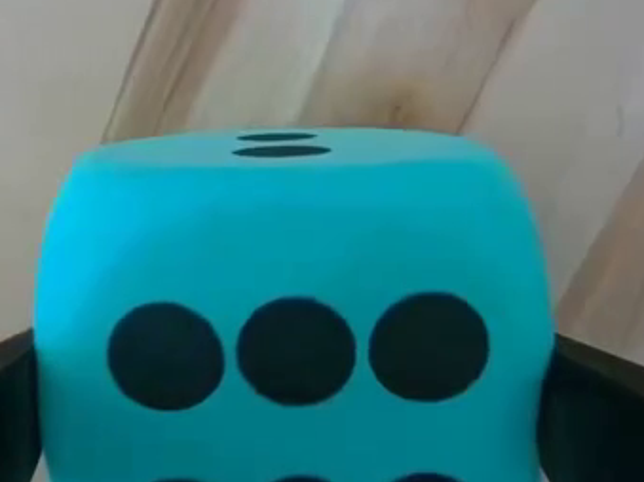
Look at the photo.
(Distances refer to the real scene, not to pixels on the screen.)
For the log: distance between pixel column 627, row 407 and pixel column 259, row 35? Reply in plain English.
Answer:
Around 111 millimeters.
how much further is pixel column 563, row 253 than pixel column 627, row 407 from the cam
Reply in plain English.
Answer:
I'd say 87 millimeters.
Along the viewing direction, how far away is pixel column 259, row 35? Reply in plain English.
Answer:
About 150 millimeters.
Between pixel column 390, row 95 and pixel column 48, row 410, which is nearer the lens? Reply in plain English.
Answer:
It looks like pixel column 48, row 410 is nearer.
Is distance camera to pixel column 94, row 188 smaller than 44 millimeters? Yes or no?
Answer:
no
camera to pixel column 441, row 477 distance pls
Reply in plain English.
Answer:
Somewhere near 95 millimeters.
